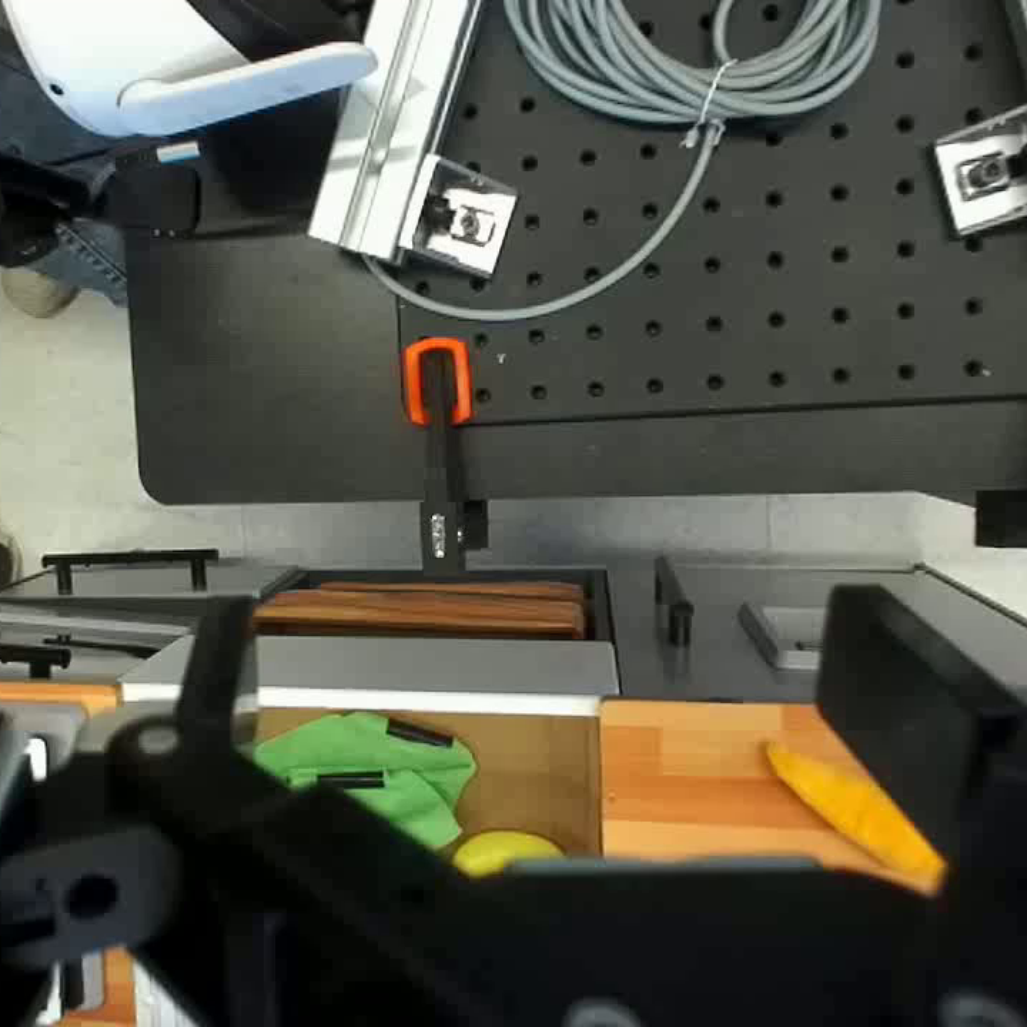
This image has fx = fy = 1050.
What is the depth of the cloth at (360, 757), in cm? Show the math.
True size ≈ 13.4 cm
Edge pixels: (295, 729), (458, 800)
Size in pixels = √((458 − 295)² + (800 − 729)²) = 178 px
Depth = focal length × true size / size in pixels = 1050 × 13.4 / 178 = 79.0 cm
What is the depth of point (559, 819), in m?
0.781
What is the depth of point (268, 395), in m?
0.525
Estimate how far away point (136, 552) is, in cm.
125.2
